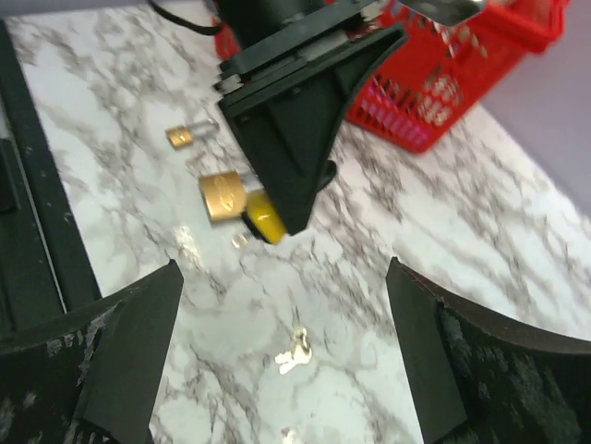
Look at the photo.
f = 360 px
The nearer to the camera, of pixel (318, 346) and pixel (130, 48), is pixel (318, 346).
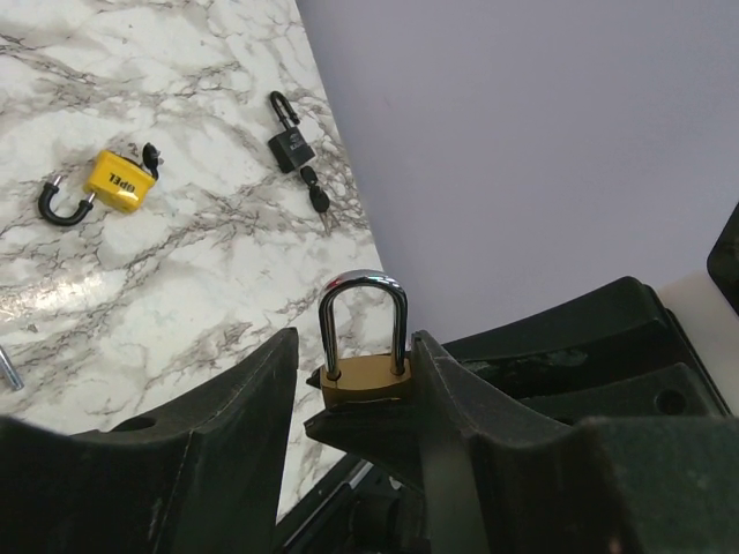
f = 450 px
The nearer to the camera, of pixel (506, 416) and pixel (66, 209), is pixel (506, 416).
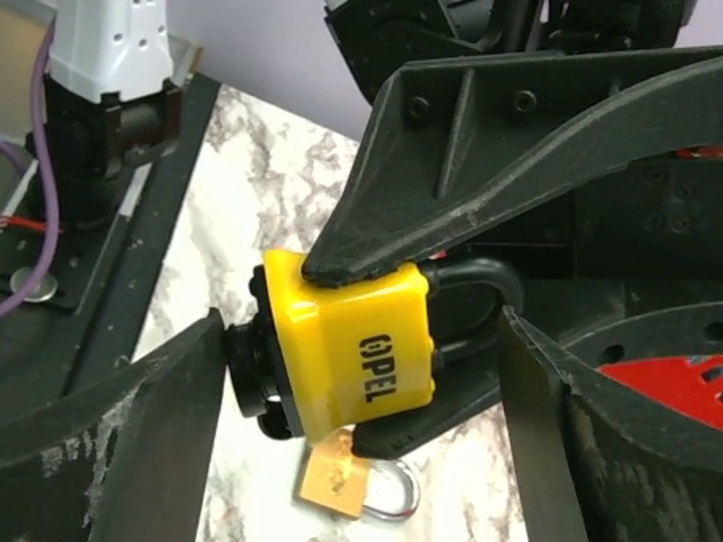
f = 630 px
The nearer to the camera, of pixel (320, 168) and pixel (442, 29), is pixel (442, 29).
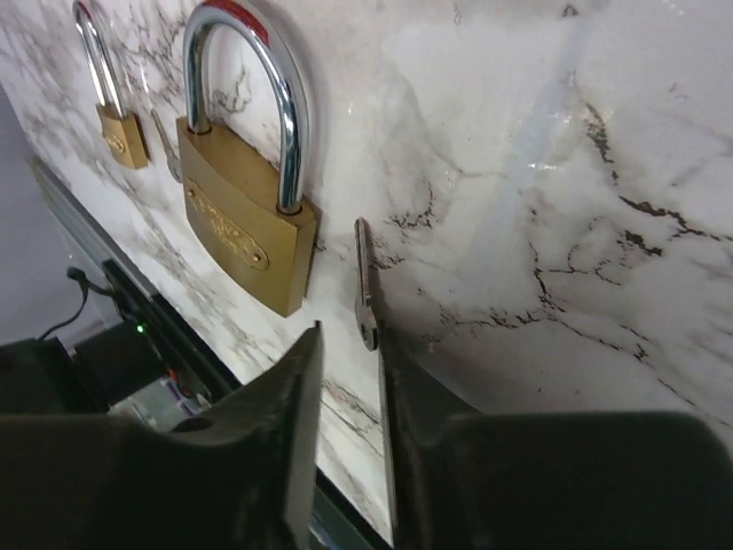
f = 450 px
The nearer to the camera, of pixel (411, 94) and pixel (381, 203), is pixel (411, 94).
